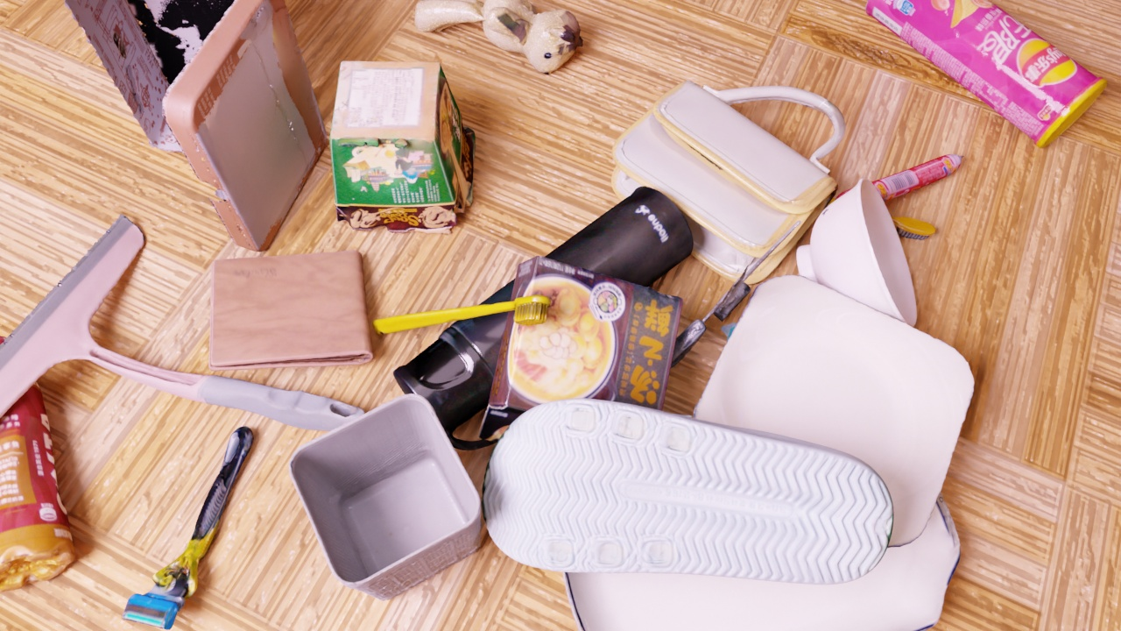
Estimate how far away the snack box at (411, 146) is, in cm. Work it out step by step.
Edges: (401, 62), (401, 230)
Actual span ≈ 13.6 cm
Apparent span = 230 − 62 = 168 px
Focal length ≈ 800 px
Depth = focal length × actual span / apparent span = 800 × 13.6 / 168 = 64.8 cm
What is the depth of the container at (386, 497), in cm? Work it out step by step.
Edges: (348, 423), (428, 577)
Actual span ≈ 11.0 cm
Apparent span = √((428 − 348)² + (577 − 423)²) = 174 px
Depth = focal length × actual span / apparent span = 800 × 11.0 / 174 = 50.6 cm
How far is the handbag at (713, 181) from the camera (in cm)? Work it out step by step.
Edges: (825, 98), (698, 259)
Actual span ≈ 17.0 cm
Apparent span = √((825 − 698)² + (259 − 98)²) = 205 px
Depth = focal length × actual span / apparent span = 800 × 17.0 / 205 = 66.3 cm
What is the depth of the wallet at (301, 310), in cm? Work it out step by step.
Edges: (210, 322), (370, 322)
Actual span ≈ 12.1 cm
Apparent span = 370 − 210 = 160 px
Depth = focal length × actual span / apparent span = 800 × 12.1 / 160 = 60.5 cm
